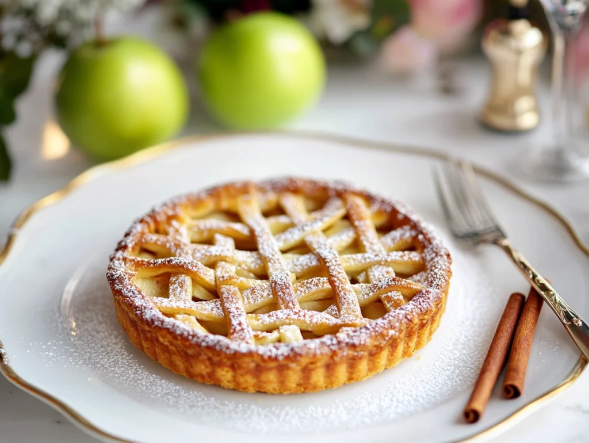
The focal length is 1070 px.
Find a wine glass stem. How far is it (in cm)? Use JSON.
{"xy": [562, 89], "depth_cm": 60.0}
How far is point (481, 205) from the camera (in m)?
0.550
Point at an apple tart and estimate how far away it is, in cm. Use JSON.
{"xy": [279, 284], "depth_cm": 46.2}
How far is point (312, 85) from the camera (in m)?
0.659
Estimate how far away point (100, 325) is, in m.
0.477
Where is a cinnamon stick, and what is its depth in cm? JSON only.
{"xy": [494, 359], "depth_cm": 43.9}
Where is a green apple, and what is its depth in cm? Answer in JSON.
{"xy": [120, 97], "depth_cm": 60.0}
